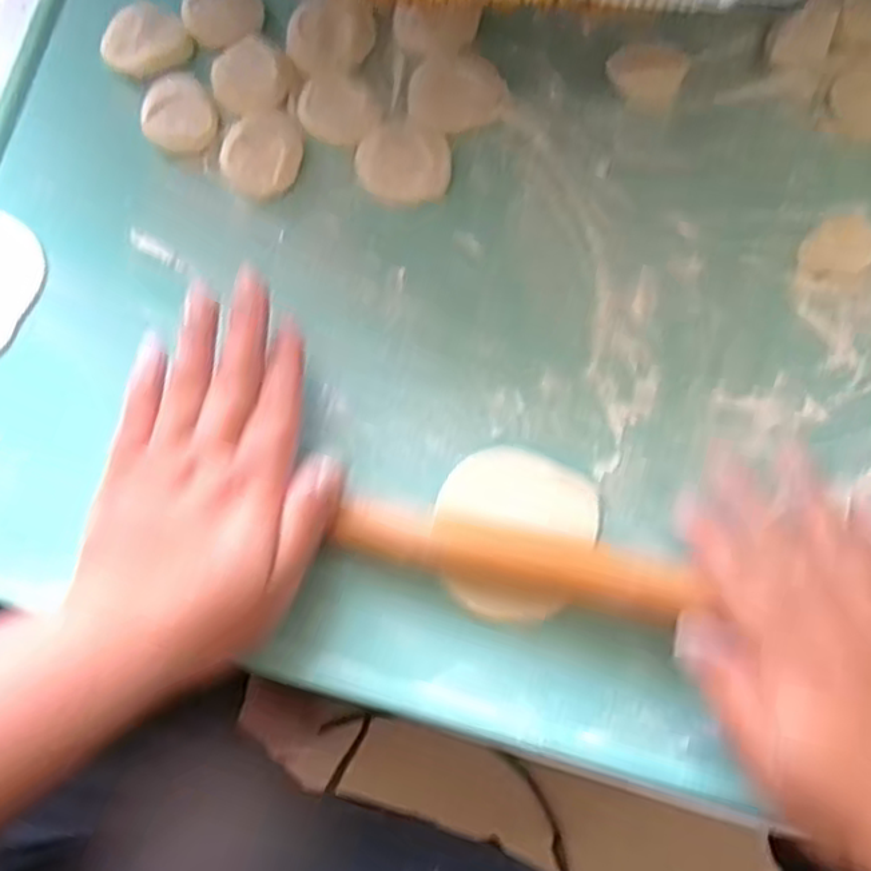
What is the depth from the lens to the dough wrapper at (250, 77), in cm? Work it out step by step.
Edges: (250, 35), (249, 113)
True size across the line of sight ~ 3.6 cm
Apparent size = sqrt((250 - 249)**2 + (113 - 35)**2) = 78 px
Focal length ~ 850 px
Distance from the camera = focal length * true size / apparent size = 850 * 3.6 / 78 = 39.2 cm
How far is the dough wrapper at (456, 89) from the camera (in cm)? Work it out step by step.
Edges: (407, 94), (507, 94)
True size across the line of sight ~ 4.6 cm
Apparent size = 507 - 407 = 100 px
Distance from the camera = focal length * true size / apparent size = 850 * 4.6 / 100 = 39.1 cm
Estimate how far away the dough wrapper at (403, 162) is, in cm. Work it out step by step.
Edges: (354, 162), (451, 162)
True size across the line of sight ~ 4.4 cm
Apparent size = 451 - 354 = 97 px
Distance from the camera = focal length * true size / apparent size = 850 * 4.4 / 97 = 38.6 cm
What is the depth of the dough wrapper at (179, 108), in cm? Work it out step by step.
Edges: (179, 72), (179, 155)
True size across the line of sight ~ 3.8 cm
Apparent size = 155 - 72 = 83 px
Distance from the camera = focal length * true size / apparent size = 850 * 3.8 / 83 = 38.9 cm
